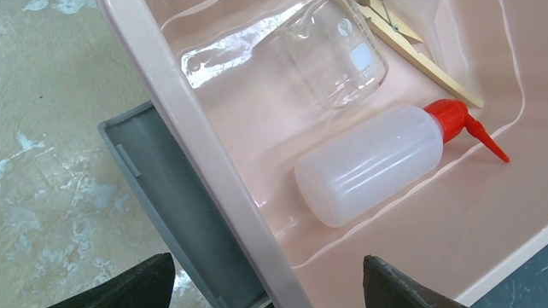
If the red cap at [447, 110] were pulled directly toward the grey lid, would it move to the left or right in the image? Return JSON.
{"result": "left"}
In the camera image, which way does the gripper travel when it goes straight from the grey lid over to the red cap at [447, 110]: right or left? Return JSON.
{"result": "right"}
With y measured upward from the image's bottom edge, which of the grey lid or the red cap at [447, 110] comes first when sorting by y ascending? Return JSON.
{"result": "the grey lid"}
